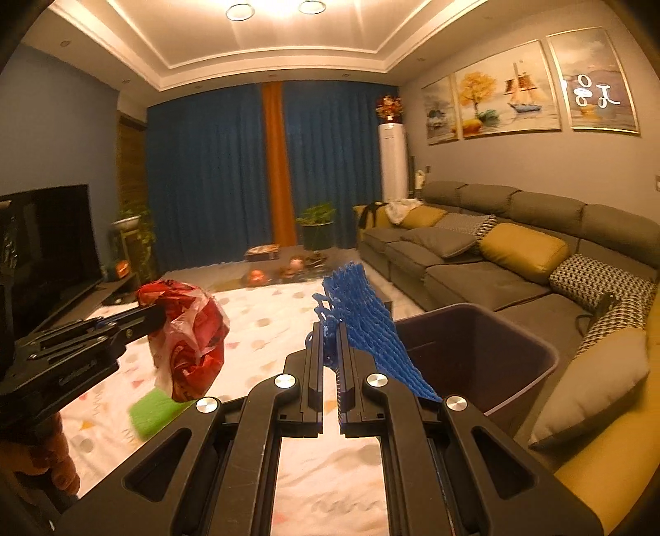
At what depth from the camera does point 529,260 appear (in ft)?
3.712

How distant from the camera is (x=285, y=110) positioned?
2.812m

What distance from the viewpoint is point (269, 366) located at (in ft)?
1.251

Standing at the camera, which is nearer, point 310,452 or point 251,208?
point 310,452

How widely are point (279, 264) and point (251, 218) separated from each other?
1.772 metres

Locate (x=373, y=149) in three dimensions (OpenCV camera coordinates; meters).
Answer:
(0.623, -1.640, 3.177)

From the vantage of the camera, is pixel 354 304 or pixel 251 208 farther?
pixel 251 208

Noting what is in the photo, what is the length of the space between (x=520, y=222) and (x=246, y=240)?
3010mm

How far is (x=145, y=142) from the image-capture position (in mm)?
2483

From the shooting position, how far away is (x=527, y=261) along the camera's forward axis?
114.4 centimetres

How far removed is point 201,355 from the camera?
158mm

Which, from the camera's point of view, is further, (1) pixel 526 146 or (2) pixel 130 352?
(1) pixel 526 146

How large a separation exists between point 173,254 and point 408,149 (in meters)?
3.540

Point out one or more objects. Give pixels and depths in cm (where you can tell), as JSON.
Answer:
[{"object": "blue foam net", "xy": [363, 322]}, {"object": "dark purple trash bin", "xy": [474, 355], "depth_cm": 38.7}, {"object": "green foam net", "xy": [153, 408]}, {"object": "TV", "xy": [50, 248]}]

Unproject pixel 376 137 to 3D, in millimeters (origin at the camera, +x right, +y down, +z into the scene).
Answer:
(667, -1823, 3133)

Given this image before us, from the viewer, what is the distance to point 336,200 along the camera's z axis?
129.29 inches

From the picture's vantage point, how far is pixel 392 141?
2918 mm

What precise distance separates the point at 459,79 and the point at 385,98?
4.034ft
